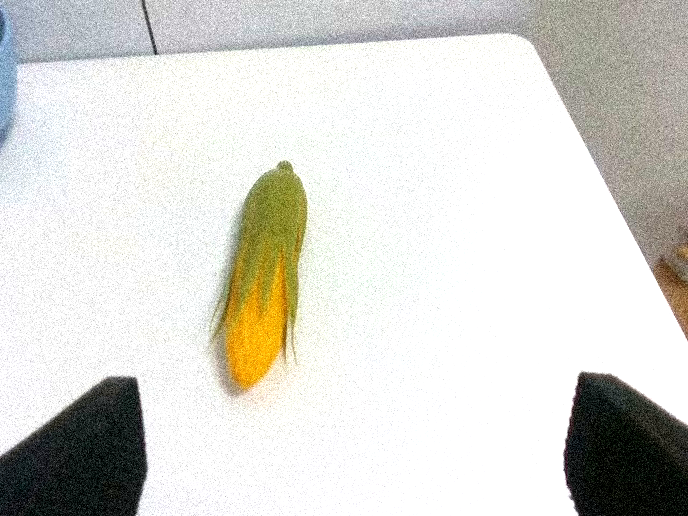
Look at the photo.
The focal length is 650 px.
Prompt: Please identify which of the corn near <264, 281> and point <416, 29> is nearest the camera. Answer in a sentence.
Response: The corn near <264, 281> sits closer.

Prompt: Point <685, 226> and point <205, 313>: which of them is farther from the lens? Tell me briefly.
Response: Farther: point <685, 226>

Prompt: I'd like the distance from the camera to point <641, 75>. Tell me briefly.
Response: About 30.5 inches from the camera.

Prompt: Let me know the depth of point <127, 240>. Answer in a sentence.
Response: I'd say 19.8 inches.

